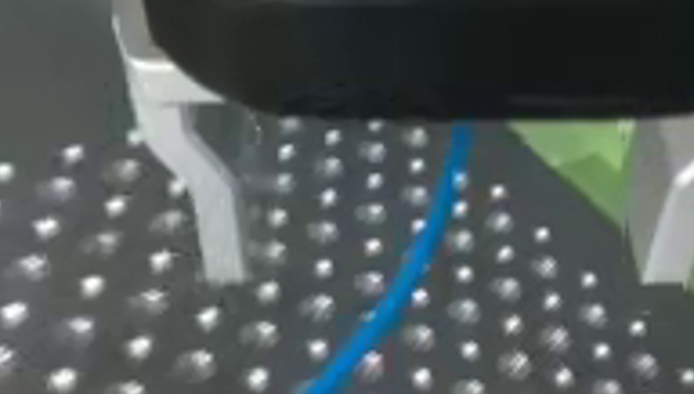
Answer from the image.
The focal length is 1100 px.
### Which is at a greater distance from the camera, pixel column 233, row 348 or pixel column 381, row 186?
Pixel column 381, row 186

### How far apart, point to point, are pixel column 381, row 186 and pixel column 142, row 236 (cm)?
Roughly 8.1 centimetres

### Identify the one closer to the camera: pixel column 533, row 211 or pixel column 142, row 236.
Pixel column 142, row 236

### Give the depth of pixel column 421, row 1 relative to the camera. (Unit: cm)
Roughly 8.2 centimetres

### How far is pixel column 233, row 348 from pixel column 421, row 1 (cm)?
Roughly 18.8 centimetres

### Compute the depth of pixel column 345, row 309 in camera coordinates. (Unit: cm)
Roughly 28.4 centimetres

### How far from the camera would you say pixel column 243, row 392 is (cm)?
Roughly 25.3 centimetres

### How much distance lies between pixel column 243, row 392 and pixel column 533, row 211, point to point (cm)?
Roughly 13.1 centimetres

